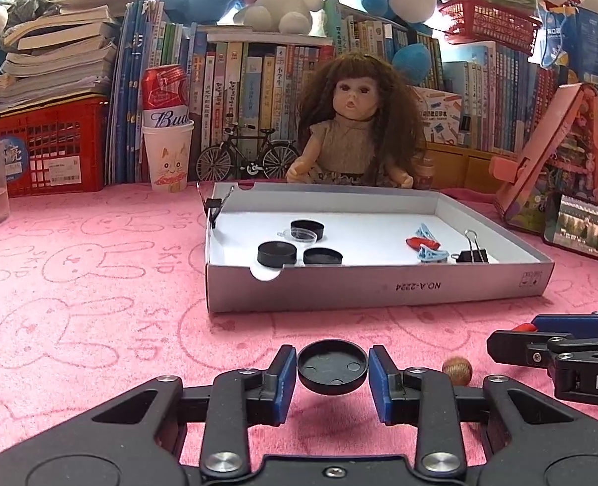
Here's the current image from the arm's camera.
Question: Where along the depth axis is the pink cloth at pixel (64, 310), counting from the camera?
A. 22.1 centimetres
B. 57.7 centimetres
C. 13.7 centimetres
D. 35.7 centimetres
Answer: A

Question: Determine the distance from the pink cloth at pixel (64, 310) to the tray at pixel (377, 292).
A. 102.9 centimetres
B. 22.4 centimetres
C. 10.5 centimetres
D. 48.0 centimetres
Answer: B

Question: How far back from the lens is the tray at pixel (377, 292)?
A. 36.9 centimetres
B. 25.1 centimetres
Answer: B

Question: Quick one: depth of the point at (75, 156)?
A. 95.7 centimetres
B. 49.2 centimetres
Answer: B

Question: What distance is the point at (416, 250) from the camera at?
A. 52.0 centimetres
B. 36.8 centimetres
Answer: B

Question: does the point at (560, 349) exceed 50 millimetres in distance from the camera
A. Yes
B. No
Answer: A

